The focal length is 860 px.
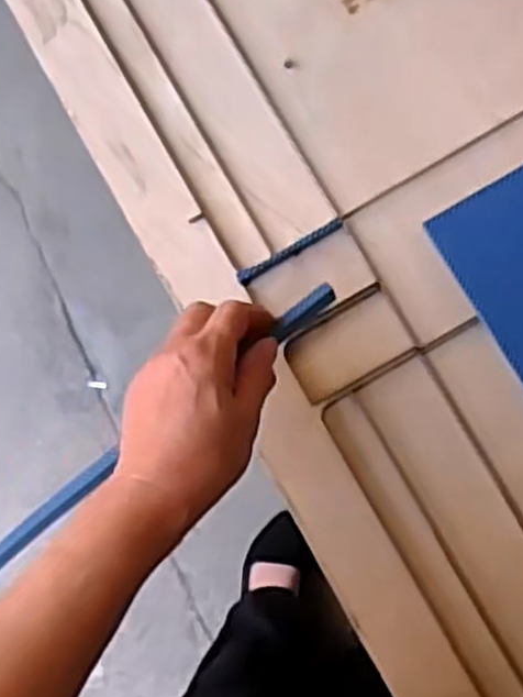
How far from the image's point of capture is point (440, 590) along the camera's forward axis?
1.775 feet

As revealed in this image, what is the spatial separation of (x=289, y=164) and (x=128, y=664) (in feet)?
3.332

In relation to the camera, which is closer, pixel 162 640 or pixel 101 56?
pixel 101 56

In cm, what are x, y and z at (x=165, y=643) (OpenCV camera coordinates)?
(-14.7, 45.3, 134.1)

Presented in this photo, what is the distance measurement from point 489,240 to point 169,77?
24.4 centimetres

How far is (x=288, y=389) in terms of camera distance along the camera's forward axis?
1.815 ft

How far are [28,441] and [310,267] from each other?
37.09 inches

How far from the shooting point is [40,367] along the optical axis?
140.7cm

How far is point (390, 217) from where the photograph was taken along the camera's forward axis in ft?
1.820

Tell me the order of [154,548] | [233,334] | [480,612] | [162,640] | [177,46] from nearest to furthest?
[154,548]
[233,334]
[480,612]
[177,46]
[162,640]

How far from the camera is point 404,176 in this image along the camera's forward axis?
21.79 inches

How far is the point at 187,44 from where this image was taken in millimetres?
592

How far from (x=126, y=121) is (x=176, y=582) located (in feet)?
3.036

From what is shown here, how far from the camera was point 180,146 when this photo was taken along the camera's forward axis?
58.2cm

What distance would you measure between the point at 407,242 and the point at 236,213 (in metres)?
0.114

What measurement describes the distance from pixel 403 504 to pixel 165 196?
258 millimetres

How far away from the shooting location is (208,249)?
22.55 inches

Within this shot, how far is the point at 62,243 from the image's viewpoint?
1.416 meters

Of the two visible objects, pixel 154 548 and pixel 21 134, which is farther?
pixel 21 134

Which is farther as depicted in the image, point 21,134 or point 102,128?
point 21,134

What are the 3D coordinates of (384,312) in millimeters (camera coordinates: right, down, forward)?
(79, -23, 555)

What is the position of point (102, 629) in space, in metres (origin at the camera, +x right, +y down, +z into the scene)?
(-0.075, 0.132, 0.410)

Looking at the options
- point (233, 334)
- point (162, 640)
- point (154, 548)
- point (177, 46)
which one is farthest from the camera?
point (162, 640)
